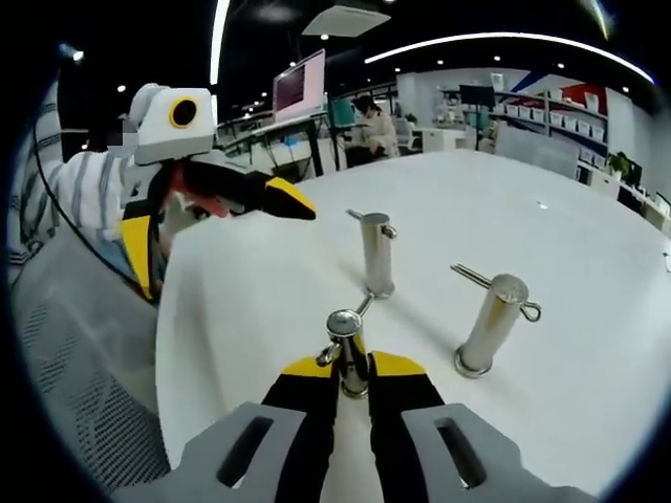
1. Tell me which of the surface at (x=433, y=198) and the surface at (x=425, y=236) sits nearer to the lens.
surface at (x=425, y=236)
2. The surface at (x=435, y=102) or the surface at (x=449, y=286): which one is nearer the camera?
surface at (x=449, y=286)
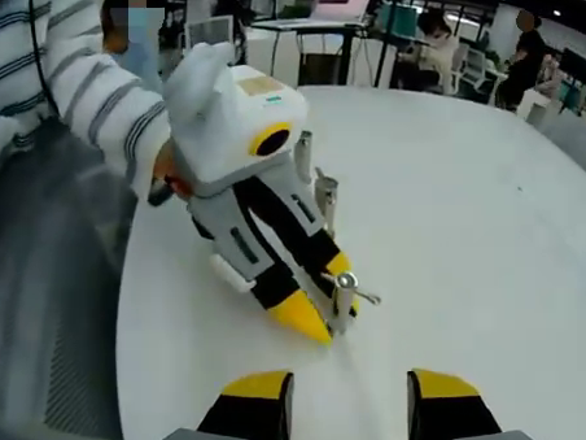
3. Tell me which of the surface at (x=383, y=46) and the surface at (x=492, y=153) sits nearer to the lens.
surface at (x=492, y=153)
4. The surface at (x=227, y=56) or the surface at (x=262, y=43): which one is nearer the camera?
surface at (x=227, y=56)
